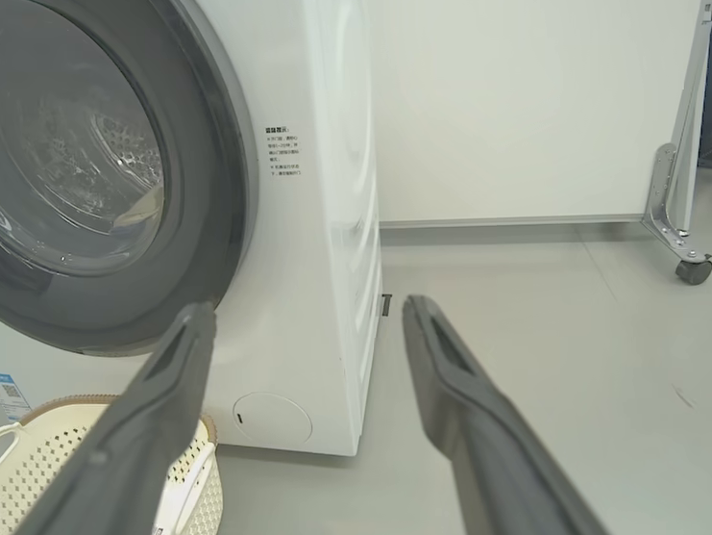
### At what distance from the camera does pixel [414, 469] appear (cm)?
65.5

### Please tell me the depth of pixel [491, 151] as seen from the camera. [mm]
1069

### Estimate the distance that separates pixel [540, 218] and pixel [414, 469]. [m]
0.717

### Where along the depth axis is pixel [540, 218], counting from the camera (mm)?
1149

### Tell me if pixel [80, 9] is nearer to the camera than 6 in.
No.

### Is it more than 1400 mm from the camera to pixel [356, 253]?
No.

